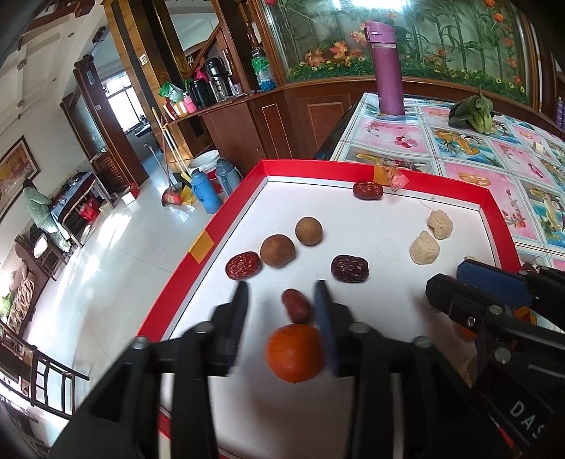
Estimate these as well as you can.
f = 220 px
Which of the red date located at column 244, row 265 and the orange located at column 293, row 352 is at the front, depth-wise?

the orange

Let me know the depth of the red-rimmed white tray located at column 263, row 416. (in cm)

about 9.4 cm

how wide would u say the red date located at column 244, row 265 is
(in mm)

about 18 mm

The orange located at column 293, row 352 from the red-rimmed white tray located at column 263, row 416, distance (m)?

about 0.052 m

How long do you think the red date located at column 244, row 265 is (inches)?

about 1.1 in

